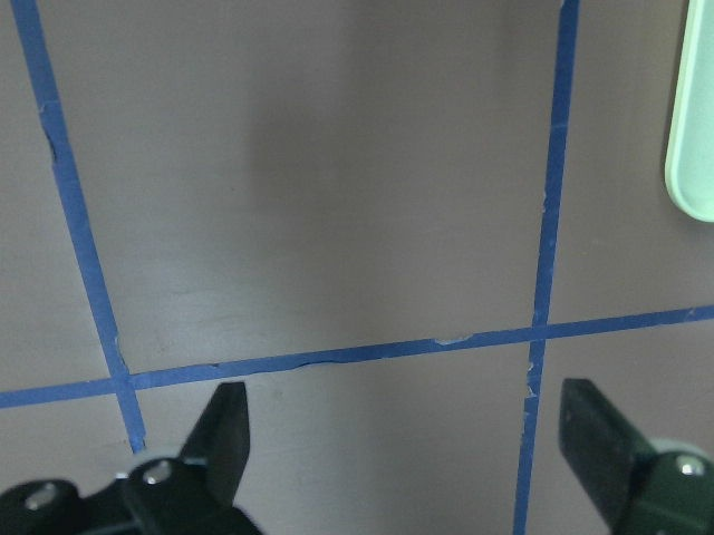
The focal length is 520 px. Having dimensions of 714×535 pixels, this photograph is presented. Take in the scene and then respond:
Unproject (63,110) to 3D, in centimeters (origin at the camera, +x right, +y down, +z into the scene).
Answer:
(-13.3, -6.8, 22.9)

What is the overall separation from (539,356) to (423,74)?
18.0 cm

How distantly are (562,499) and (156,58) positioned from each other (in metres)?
0.372

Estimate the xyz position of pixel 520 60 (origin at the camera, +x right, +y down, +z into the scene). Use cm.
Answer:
(7.4, -9.9, 25.1)

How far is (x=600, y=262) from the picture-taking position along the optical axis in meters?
0.299

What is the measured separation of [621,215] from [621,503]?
22.3 cm

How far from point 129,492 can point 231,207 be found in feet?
0.585

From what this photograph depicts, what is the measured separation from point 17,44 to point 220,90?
0.274 ft

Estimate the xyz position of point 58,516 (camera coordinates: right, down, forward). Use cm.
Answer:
(-5.2, 4.3, 8.8)

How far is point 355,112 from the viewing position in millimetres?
248

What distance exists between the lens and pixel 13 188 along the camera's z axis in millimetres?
238

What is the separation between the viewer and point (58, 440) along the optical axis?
289mm

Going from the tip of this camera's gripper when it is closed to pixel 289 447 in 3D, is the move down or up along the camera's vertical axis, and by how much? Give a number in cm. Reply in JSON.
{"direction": "down", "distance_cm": 7.1}

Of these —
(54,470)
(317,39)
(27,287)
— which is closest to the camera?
(317,39)

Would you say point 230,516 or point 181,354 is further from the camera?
point 181,354

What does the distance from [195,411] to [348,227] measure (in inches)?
5.40

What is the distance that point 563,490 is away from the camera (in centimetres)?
36.4

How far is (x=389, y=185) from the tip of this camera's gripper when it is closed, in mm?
131

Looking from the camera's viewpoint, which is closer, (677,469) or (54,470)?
(677,469)

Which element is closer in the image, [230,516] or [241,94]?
[230,516]

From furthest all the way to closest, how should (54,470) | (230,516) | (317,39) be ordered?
(54,470) > (317,39) > (230,516)

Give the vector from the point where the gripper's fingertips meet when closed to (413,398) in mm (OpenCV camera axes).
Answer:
(17, 41, 155)

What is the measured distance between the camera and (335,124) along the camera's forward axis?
0.816 ft

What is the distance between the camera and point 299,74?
9.37 inches

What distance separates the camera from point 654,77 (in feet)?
0.865

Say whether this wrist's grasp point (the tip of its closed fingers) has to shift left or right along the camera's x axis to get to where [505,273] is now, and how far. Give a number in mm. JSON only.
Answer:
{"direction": "right", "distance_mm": 67}

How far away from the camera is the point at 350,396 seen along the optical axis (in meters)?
0.307
